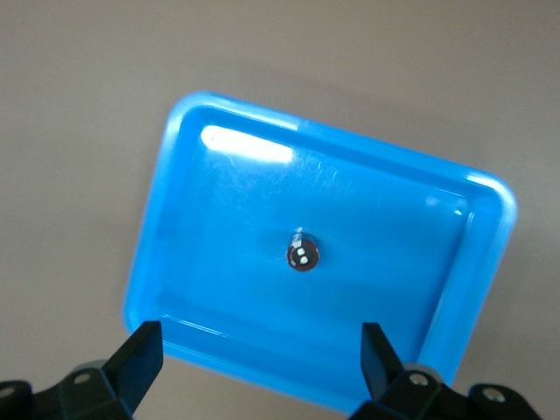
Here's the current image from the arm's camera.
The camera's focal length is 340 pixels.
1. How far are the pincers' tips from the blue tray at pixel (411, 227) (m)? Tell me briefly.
approx 0.230m
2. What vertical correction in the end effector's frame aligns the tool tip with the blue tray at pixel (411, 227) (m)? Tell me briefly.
Move 0.032m up.
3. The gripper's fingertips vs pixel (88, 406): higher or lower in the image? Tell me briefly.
The gripper's fingertips are higher in the image.
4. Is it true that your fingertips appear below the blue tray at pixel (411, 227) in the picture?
Yes.
